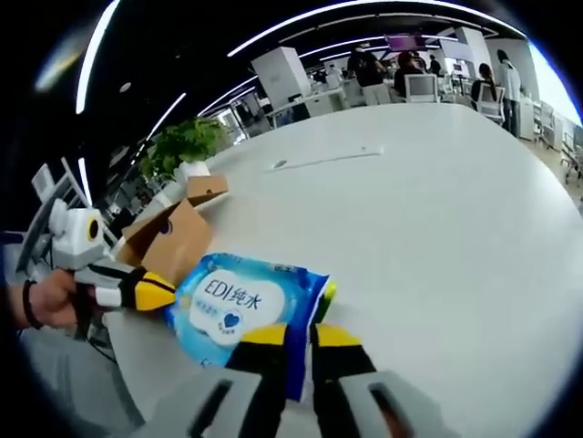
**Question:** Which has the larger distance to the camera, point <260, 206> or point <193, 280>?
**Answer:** point <260, 206>

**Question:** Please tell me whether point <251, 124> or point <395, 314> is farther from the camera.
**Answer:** point <251, 124>

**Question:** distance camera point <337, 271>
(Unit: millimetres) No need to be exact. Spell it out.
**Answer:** one hundred eighty-six millimetres

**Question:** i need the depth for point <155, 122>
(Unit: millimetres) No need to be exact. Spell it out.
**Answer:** three thousand seven hundred twenty-six millimetres

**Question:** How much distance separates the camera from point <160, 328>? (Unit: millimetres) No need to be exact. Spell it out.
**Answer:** two hundred thirteen millimetres

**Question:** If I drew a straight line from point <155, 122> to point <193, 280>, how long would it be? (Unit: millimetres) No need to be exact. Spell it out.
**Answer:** six thousand three hundred ninety-five millimetres

